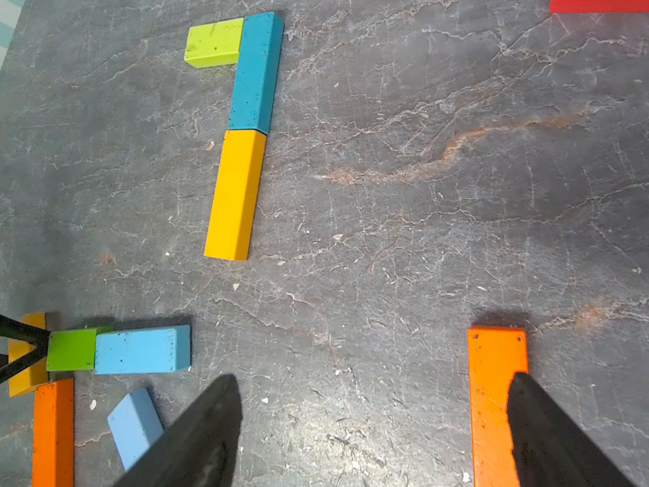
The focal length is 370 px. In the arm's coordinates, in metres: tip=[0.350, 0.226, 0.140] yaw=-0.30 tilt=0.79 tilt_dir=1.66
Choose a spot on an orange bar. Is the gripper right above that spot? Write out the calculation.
Orange bar: at (496, 388)
Spot straight below the gripper: (458, 346)
Error right in the image ≈ 0.020 m
Error up in the image ≈ -0.018 m
Image right, in the arm's axes = (cos(yaw), sin(yaw)) = (cos(-0.30), sin(-0.30)) = (0.955, -0.296)
Image up, in the arm's axes = (-sin(yaw), cos(yaw)) = (0.296, 0.955)
Move = error right × image right + error up × image up = 0.020 × (0.955, -0.296) + (-0.018) × (0.296, 0.955) = (0.014, -0.023) m
Goal = tip + move = (0.350, 0.226) + (0.014, -0.023) = (0.364, 0.203) m
Length of the move = √(0.014² + (-0.023)²) = 0.027 m
Lined up (within 0.02 m)? 0.027 ≥ 0.02, so no
